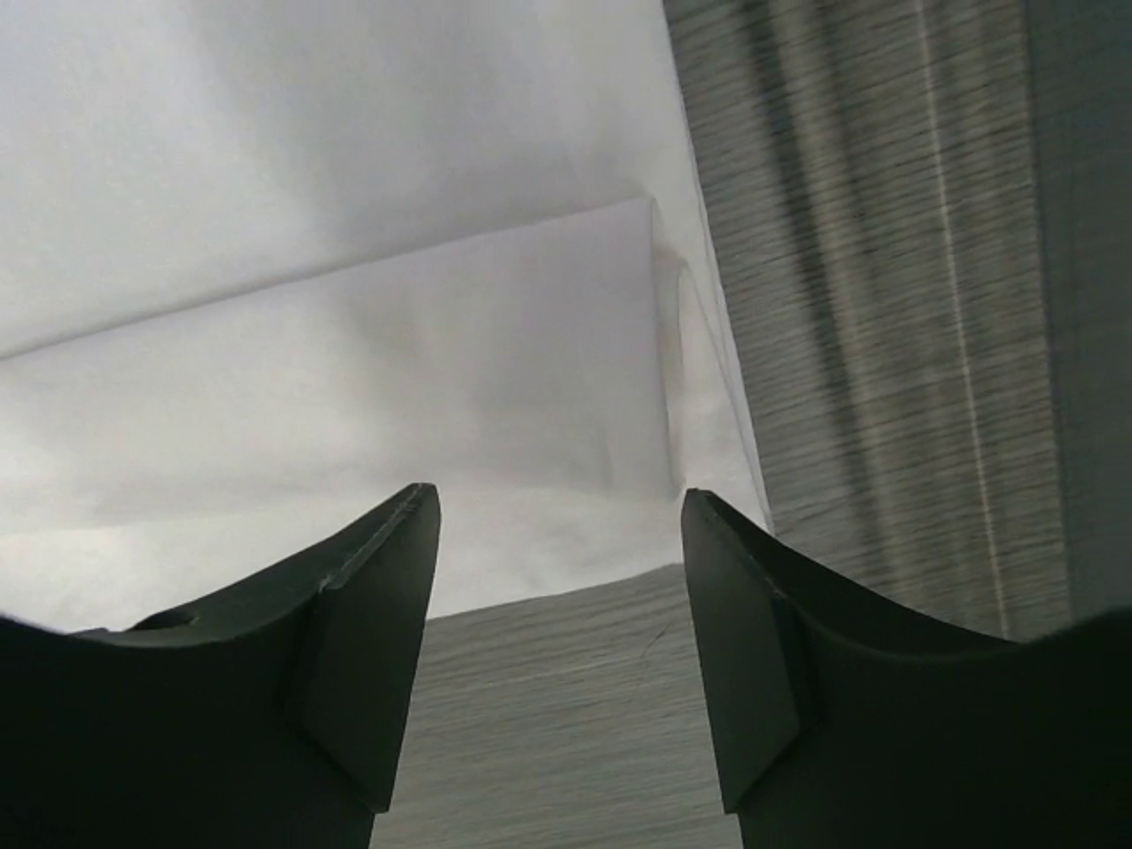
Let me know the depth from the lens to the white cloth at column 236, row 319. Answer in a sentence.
The scene depth at the white cloth at column 236, row 319 is 17.3 cm.
